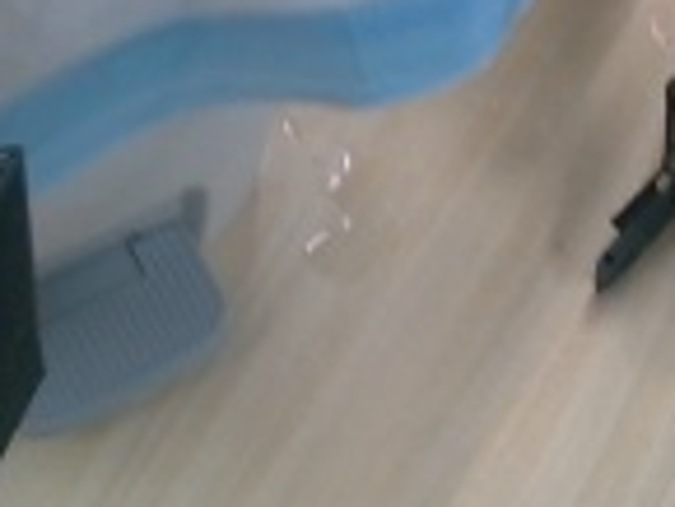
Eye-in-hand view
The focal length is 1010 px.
- depth offset the grey foot pedal seen at 123,318 relative to the spot at 62,58 (cm): 13.6
- depth to the spot at 151,197 (cm): 26.0
